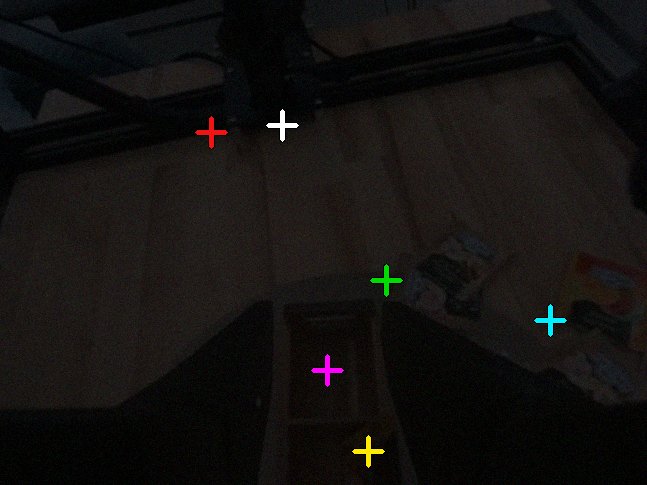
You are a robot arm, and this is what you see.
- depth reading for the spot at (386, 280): 40.9 cm
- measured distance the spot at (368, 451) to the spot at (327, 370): 8.4 cm
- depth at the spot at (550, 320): 37.4 cm
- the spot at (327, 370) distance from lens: 35.8 cm
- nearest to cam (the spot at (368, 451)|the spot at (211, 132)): the spot at (368, 451)
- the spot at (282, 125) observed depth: 54.9 cm
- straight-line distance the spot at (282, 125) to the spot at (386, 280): 25.5 cm
